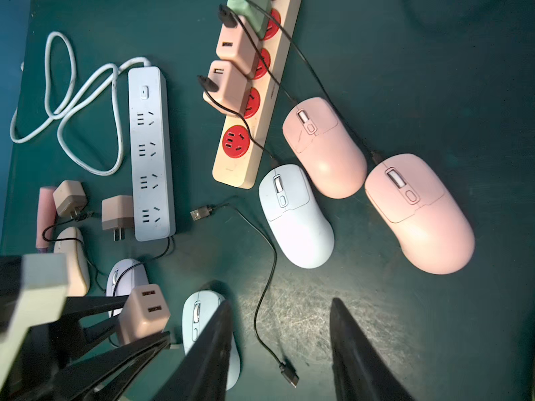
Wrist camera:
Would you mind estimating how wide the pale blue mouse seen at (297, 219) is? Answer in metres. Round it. 0.06 metres
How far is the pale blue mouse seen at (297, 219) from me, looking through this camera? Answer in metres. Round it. 0.23 metres
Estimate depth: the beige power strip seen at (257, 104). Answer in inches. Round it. 10 inches
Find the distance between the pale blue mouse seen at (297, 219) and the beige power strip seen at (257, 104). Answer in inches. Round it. 5 inches
